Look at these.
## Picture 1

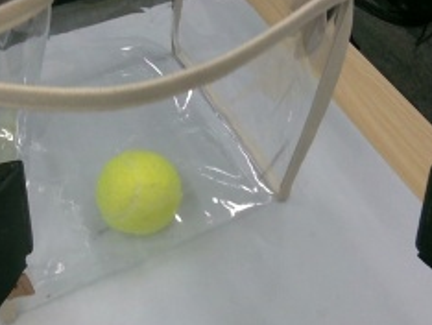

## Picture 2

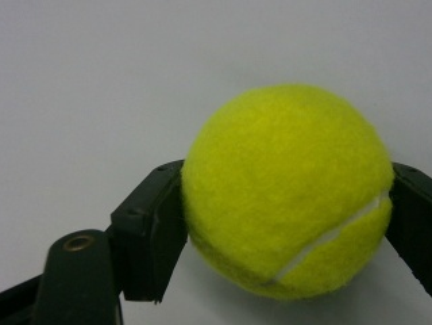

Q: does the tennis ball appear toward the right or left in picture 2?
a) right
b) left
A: a
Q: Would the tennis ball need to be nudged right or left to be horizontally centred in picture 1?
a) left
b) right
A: b
